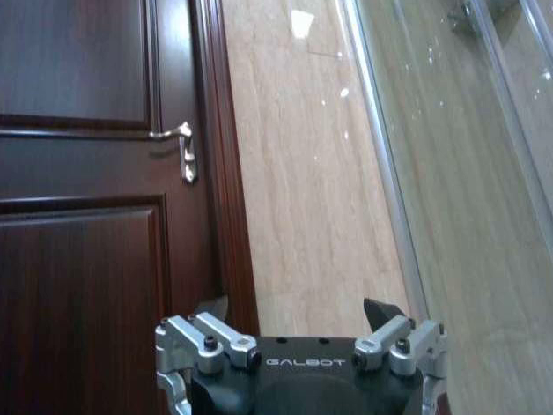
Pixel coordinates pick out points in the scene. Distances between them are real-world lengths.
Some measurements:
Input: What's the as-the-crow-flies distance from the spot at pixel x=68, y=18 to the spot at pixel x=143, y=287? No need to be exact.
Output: 24 in
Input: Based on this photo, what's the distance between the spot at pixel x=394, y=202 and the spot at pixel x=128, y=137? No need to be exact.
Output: 32 in
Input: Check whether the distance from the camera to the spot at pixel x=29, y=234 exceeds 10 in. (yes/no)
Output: yes
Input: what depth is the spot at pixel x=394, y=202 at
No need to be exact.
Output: 36 in
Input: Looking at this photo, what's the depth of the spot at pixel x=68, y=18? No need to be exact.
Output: 32 in
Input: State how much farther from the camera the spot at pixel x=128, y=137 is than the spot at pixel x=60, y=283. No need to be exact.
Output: 5 in
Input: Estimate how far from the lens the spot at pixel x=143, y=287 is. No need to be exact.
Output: 28 in
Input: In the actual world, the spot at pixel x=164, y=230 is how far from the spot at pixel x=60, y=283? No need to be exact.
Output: 9 in
